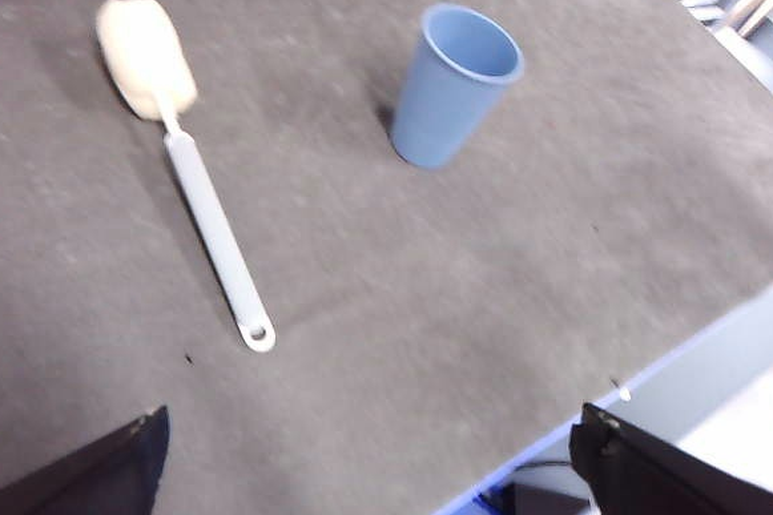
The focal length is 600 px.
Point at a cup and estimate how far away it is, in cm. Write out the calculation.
Location: (478, 47)
Edges: (407, 76), (496, 102)
Span in the image = √((496 - 407)² + (102 - 76)²) = 93 px
Real span ≈ 7.1 cm
Depth = focal length · real span / span in the image = 600 · 7.1 / 93 = 45.8 cm
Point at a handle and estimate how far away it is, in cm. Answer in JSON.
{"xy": [250, 316], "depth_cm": 38.2}
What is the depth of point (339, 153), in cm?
50.3
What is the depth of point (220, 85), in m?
0.499
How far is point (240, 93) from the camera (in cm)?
50.2
